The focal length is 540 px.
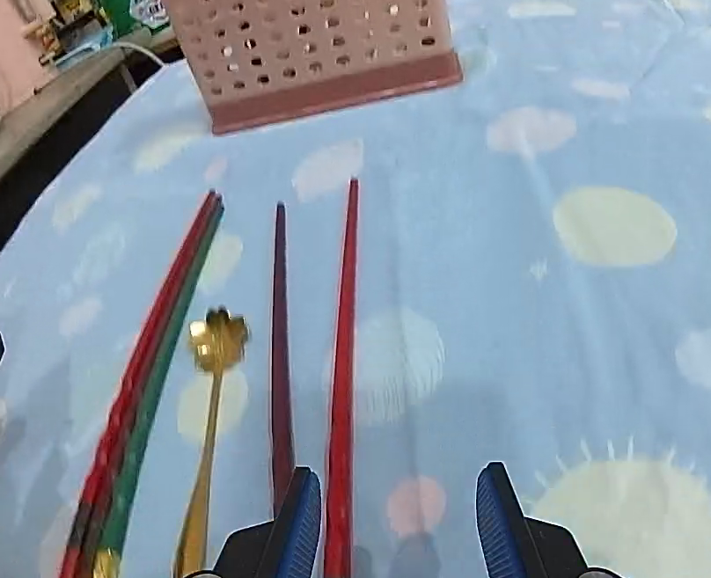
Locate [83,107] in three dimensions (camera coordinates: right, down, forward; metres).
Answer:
(-0.373, -0.255, 0.653)

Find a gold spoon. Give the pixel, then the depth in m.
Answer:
(208, 427), 0.201 m

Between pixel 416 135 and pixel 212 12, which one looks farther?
pixel 212 12

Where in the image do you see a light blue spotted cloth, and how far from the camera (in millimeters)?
(658,285), 182 millimeters

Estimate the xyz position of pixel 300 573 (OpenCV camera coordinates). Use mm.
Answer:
(-11, 50, 88)

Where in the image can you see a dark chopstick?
(280, 354)

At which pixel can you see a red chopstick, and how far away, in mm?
(342, 372), 197 mm

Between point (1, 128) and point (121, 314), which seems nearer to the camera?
point (121, 314)

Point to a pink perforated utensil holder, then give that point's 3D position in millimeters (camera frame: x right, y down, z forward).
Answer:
(305,21), at (-34, -174, 324)

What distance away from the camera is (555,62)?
1.098ft

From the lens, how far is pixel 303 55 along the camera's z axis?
0.342 metres

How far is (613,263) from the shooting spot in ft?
0.643

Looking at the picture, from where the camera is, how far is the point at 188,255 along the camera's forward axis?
283 millimetres

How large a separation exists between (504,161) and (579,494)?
0.171 metres

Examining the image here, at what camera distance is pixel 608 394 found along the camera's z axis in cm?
15.9

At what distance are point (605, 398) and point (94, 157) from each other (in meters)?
0.461

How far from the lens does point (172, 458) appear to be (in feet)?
0.642

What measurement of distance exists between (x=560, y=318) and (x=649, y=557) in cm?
9.1

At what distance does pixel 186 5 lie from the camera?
12.66 inches

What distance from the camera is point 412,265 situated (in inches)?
8.92

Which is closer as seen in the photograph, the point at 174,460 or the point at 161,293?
the point at 174,460

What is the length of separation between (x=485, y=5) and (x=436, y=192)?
1.032ft
